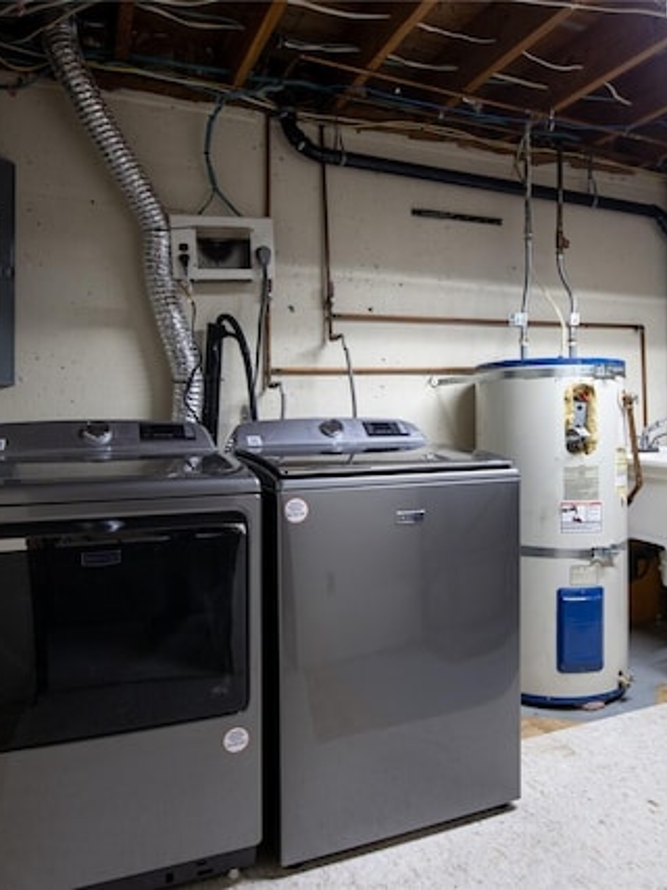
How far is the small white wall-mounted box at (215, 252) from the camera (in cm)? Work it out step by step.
Endpoints: (170, 248), (274, 251)
True span ≈ 38.7 cm
Span in the image = √((274 - 170)² + (251 - 248)²) = 104 px
Focal length ≈ 650 px
Distance from the camera = focal length · true span / span in the image = 650 · 38.7 / 104 = 241.9 cm
